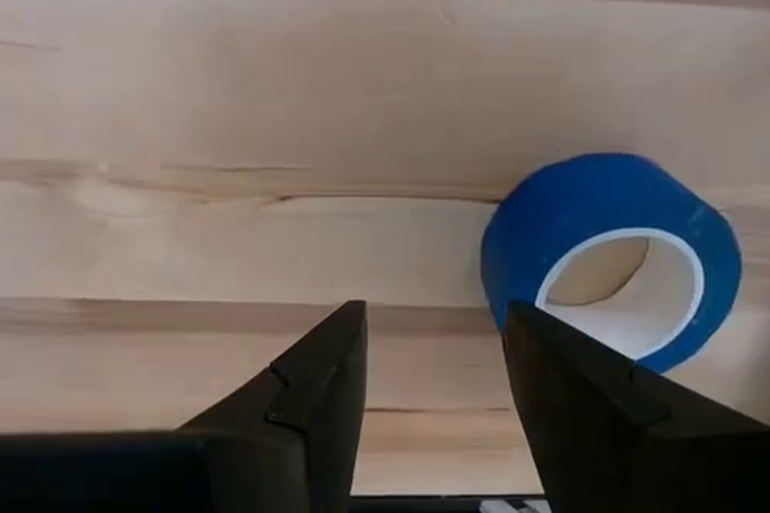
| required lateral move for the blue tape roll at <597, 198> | right |
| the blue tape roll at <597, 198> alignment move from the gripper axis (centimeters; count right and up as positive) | (3.8, 2.1) |
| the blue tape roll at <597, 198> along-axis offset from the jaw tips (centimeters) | 2.1 |
